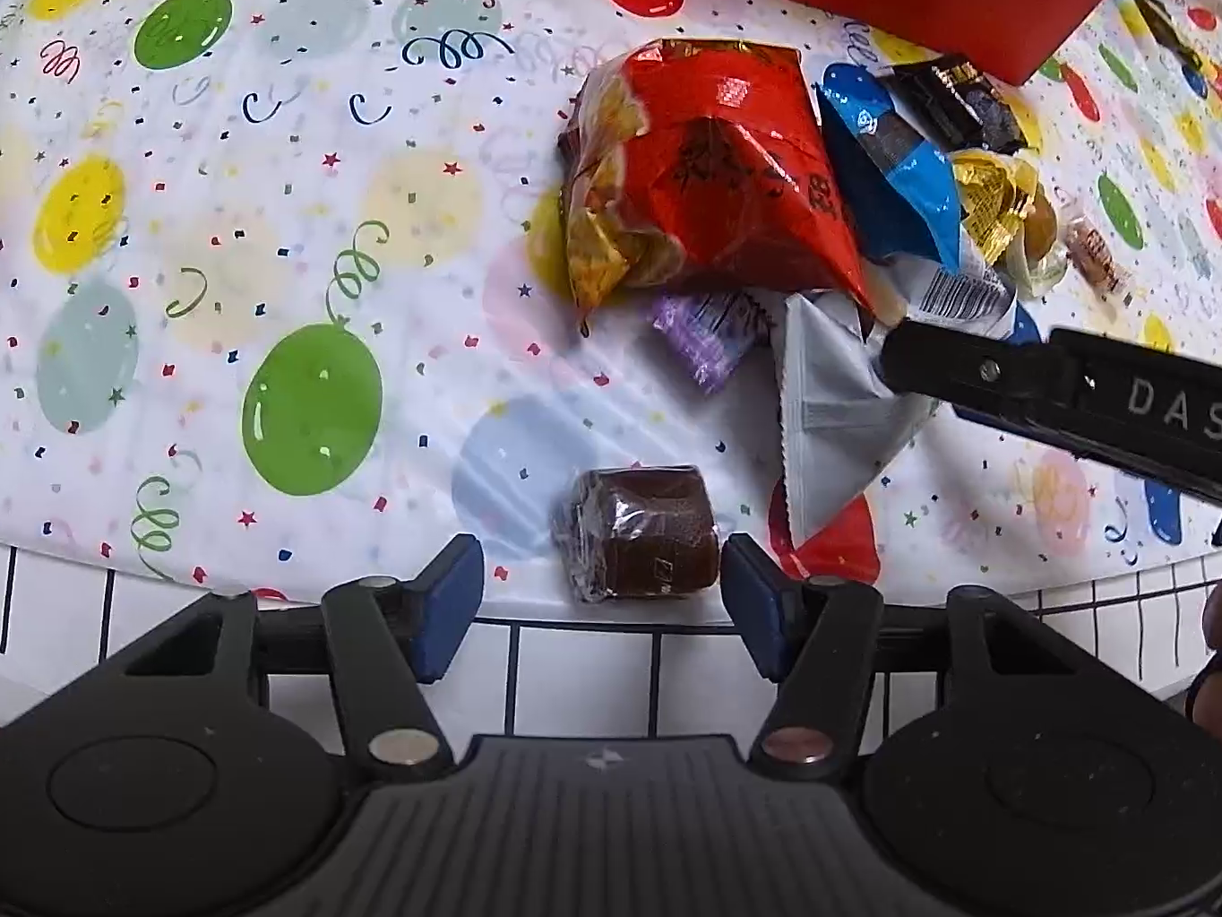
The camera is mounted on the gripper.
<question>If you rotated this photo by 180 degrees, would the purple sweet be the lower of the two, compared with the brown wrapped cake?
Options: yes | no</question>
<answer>yes</answer>
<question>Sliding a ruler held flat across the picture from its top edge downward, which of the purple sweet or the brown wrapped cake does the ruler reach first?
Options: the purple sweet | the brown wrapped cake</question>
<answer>the purple sweet</answer>
